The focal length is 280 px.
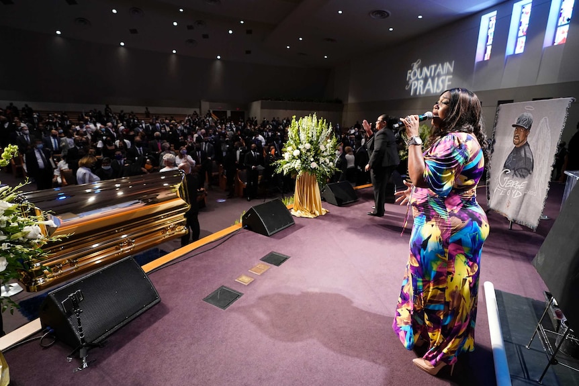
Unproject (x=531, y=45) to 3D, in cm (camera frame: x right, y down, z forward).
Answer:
(860, -525, 1011)

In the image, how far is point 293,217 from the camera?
16.1 ft

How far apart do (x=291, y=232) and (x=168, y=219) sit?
5.71 feet

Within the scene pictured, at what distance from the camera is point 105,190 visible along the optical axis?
114 inches

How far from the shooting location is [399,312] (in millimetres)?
2105

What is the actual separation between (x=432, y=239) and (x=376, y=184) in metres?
3.51

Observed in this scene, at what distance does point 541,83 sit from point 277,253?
38.6ft

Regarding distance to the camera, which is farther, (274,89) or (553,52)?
(274,89)

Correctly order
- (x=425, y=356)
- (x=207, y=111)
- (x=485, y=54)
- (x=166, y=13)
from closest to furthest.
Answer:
(x=425, y=356) → (x=485, y=54) → (x=166, y=13) → (x=207, y=111)

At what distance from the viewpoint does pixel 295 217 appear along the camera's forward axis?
4.94m

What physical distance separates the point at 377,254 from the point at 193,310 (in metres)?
2.32

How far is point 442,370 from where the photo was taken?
196 cm

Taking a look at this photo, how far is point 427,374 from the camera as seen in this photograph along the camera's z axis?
1.91 metres

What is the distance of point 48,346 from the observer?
2031 millimetres

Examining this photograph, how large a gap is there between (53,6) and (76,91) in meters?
4.85

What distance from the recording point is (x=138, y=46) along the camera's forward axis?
19.0 meters

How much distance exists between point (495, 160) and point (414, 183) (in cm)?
443

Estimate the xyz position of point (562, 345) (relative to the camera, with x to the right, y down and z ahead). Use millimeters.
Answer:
(2026, 1131, 2111)

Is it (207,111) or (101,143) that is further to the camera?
(207,111)

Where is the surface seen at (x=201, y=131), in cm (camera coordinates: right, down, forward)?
(-398, -277, 1291)

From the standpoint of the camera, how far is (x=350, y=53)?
20.0 meters

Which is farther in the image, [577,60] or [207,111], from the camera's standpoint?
[207,111]

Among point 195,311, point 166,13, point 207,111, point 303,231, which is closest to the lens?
point 195,311
